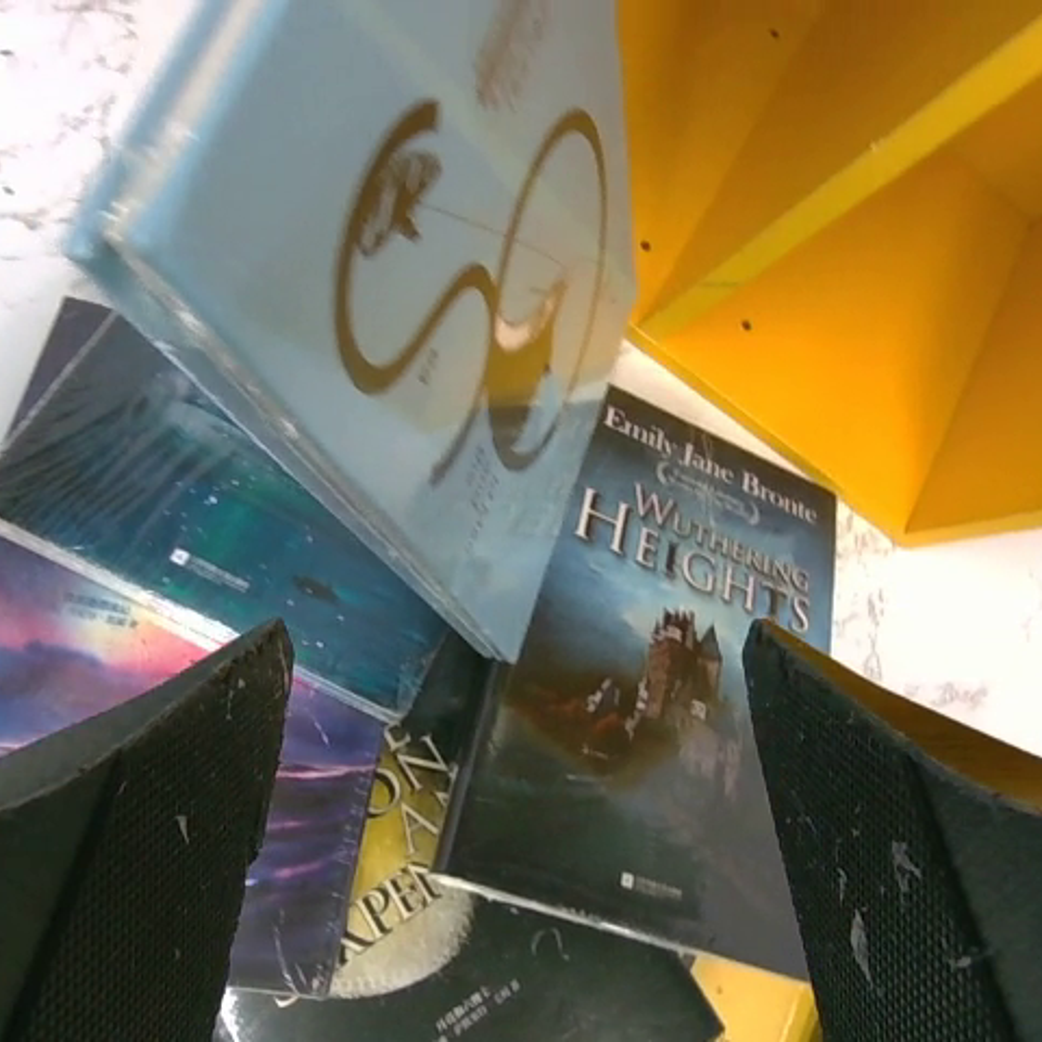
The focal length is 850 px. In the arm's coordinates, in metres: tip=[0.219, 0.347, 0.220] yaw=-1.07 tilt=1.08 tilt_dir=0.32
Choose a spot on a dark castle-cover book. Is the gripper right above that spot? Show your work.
Dark castle-cover book: at (611, 804)
Going straight down, the gripper lands at: (382, 662)
Gap right in the picture ≈ 0.083 m
Gap up in the picture ≈ -0.050 m
Picture right, in the arm's axes = (cos(yaw), sin(yaw)) = (cos(-1.07), sin(-1.07)) = (0.480, -0.877)
Picture up, in the arm's axes = (-sin(yaw), cos(yaw)) = (0.877, 0.480)
Move = gap right × picture right + gap up × picture up = 0.083 × (0.480, -0.877) + (-0.050) × (0.877, 0.480) = (-0.004, -0.097) m
Target = tip + move = (0.219, 0.347) + (-0.004, -0.097) = (0.215, 0.250) m
Length of the move = √((-0.004)² + (-0.097)²) = 0.097 m
Lined up (within 0.02 m)? 0.097 ≥ 0.02, so no
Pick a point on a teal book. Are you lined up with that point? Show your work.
Teal book: at (357, 211)
Going straight down, the gripper lands at: (382, 662)
Gap right in the picture ≈ -0.033 m
Gap up in the picture ≈ 0.061 m
Picture right, in the arm's axes = (cos(yaw), sin(yaw)) = (cos(-1.07), sin(-1.07)) = (0.480, -0.877)
Picture up, in the arm's axes = (-sin(yaw), cos(yaw)) = (0.877, 0.480)
Move = gap right × picture right + gap up × picture up = -0.033 × (0.480, -0.877) + 0.061 × (0.877, 0.480) = (0.038, 0.058) m
Target = tip + move = (0.219, 0.347) + (0.038, 0.058) = (0.257, 0.405) m
Length of the move = √(0.038² + 0.058²) = 0.069 m
Lined up (within 0.02 m)? 0.069 ≥ 0.02, so no
